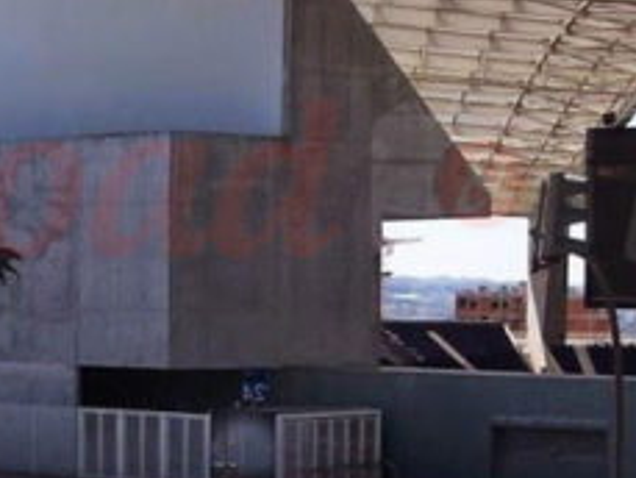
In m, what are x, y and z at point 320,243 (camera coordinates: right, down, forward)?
(0.08, 0.11, 51.89)

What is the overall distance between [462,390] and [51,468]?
11788mm

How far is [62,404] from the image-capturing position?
52280 millimetres

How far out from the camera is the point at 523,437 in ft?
161

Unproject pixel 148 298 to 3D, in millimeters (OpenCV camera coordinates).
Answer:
(-4508, 1588, 49920)

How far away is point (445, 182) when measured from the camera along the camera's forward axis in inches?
2097

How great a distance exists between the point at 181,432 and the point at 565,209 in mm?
26932

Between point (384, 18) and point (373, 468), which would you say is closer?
point (373, 468)

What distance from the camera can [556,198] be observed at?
23861 mm

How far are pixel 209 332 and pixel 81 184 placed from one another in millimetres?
5544

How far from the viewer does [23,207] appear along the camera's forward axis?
5301 cm

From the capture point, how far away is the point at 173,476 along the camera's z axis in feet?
163

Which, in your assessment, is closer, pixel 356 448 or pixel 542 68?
pixel 356 448

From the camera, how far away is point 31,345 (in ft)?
174

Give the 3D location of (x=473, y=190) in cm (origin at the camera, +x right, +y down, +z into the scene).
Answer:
(449, -140, 5358)

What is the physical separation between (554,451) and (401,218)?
8850 mm

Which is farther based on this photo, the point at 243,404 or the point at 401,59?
the point at 401,59

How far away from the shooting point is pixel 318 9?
170 ft

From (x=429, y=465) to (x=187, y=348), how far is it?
23.9 ft

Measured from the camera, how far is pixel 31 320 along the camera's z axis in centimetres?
5286

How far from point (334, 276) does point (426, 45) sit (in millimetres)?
19229
